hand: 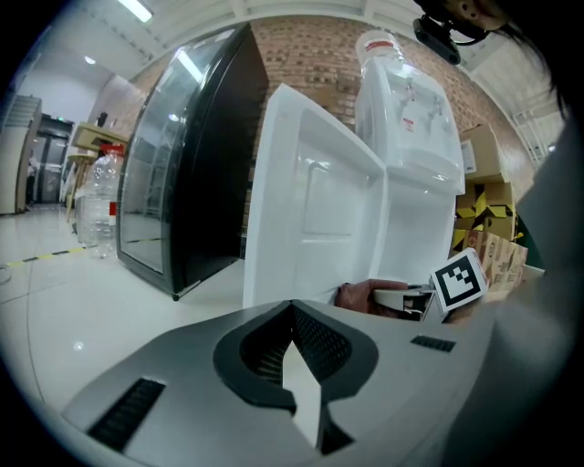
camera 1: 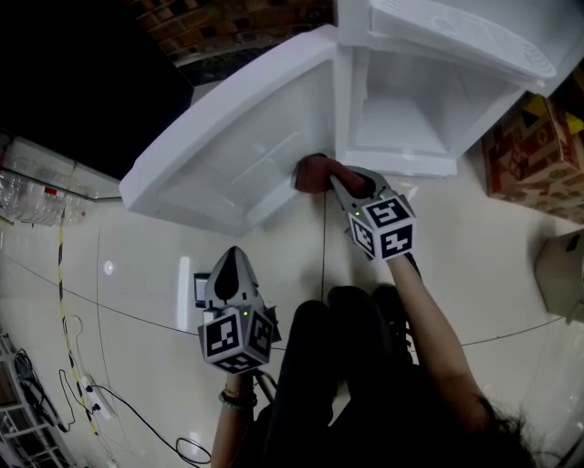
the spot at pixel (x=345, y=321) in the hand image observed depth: 7.0 cm.
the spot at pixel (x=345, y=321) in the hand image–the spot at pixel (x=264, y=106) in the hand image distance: 92.9 cm.
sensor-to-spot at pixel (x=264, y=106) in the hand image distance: 58.9 cm.
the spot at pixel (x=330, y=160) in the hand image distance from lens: 20.6 cm.
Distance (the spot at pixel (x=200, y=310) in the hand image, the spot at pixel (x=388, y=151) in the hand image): 59.3 cm.
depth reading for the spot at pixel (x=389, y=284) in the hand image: 23.1 cm.
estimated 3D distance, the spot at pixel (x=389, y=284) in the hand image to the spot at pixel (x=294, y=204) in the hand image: 24.1 cm.
